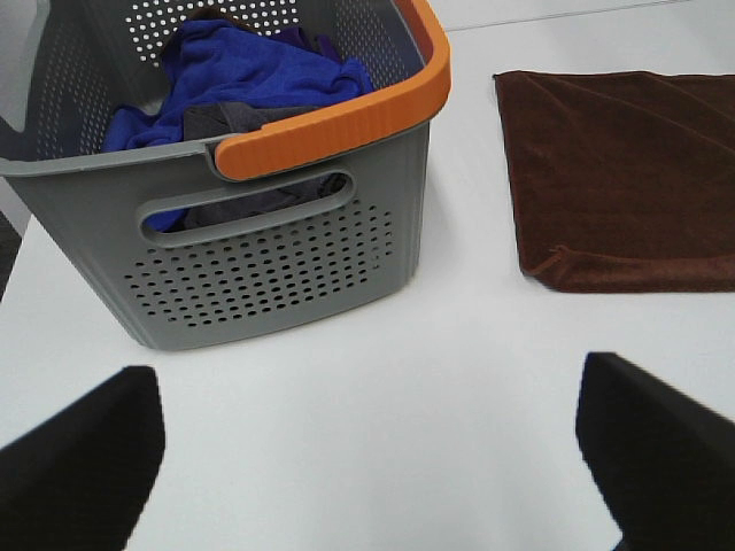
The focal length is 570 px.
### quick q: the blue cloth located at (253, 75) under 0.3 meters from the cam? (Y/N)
N

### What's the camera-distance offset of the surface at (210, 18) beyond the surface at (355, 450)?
It's 0.210 meters deeper.

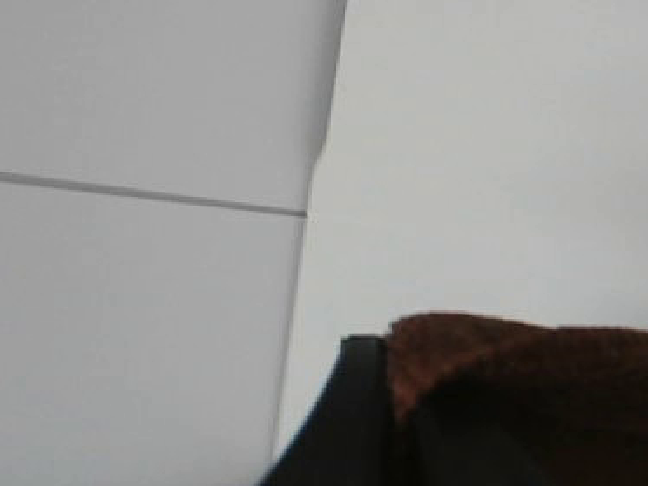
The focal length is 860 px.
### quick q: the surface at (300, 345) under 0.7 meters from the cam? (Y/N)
N

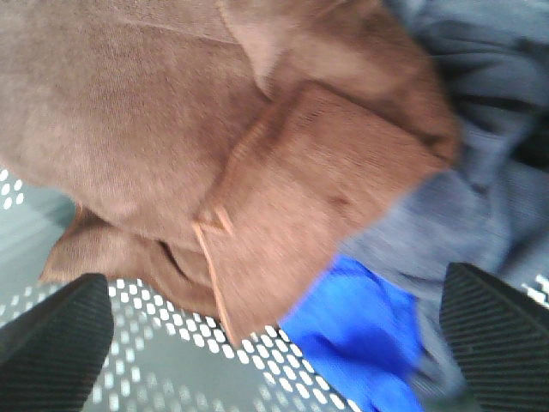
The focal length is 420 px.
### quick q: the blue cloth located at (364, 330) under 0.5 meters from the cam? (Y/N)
Y

